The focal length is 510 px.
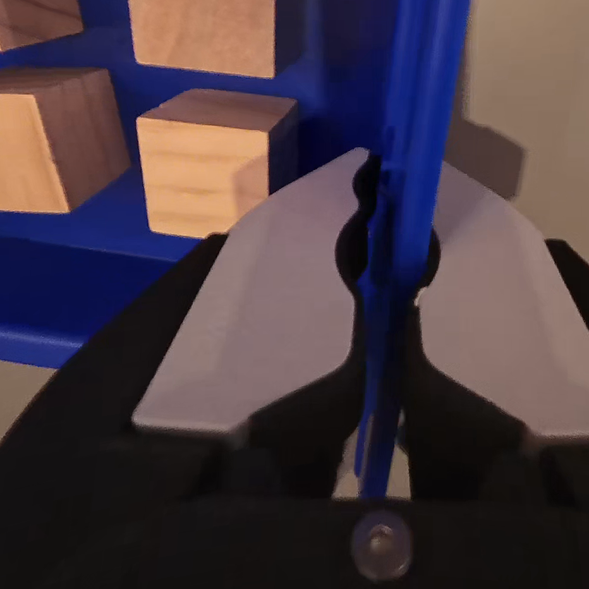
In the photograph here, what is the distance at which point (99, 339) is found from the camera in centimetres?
8.3

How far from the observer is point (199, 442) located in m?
0.070

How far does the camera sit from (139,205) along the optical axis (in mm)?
212

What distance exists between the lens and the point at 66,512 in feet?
0.215

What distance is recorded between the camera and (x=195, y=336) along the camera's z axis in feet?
0.267

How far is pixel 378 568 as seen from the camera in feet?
0.193

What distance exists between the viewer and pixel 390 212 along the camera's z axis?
106mm

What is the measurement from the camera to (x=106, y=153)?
7.37 inches

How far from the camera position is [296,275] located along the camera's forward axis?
88 millimetres
